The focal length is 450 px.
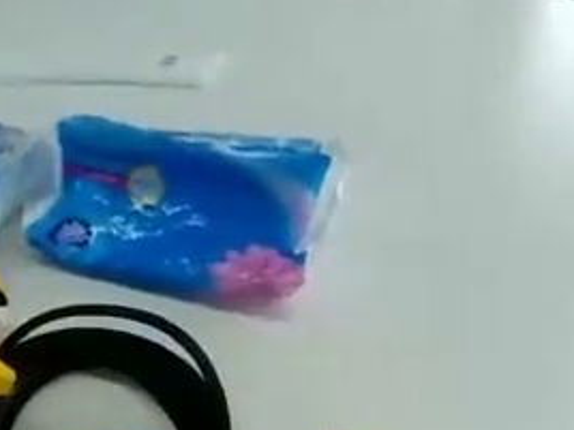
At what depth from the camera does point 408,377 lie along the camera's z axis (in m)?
0.160

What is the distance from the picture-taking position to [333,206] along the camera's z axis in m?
0.224

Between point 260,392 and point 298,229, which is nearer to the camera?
point 260,392

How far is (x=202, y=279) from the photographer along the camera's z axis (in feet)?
0.582

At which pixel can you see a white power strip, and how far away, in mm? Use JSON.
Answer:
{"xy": [82, 73], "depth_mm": 325}

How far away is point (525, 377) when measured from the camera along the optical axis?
0.525ft

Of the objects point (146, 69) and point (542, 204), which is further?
point (146, 69)

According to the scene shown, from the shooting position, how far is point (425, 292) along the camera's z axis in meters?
0.189

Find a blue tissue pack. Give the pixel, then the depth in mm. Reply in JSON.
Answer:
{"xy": [189, 208], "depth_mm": 202}

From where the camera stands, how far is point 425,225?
0.717 ft

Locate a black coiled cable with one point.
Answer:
(183, 354)

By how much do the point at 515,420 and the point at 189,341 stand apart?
5.14 inches

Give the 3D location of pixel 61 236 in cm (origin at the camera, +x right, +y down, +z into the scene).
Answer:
(-10.4, 0.9, 19.1)

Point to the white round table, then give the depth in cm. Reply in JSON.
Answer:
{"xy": [542, 165], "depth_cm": 26.5}

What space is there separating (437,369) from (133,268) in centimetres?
13.1

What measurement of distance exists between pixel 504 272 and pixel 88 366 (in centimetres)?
18.8

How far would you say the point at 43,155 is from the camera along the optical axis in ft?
0.642

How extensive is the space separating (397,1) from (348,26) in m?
0.135

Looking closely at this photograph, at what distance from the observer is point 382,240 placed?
0.210 m

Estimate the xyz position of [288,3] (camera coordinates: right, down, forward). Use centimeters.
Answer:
(0.7, -22.9, 45.5)

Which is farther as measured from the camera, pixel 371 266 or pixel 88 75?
pixel 88 75
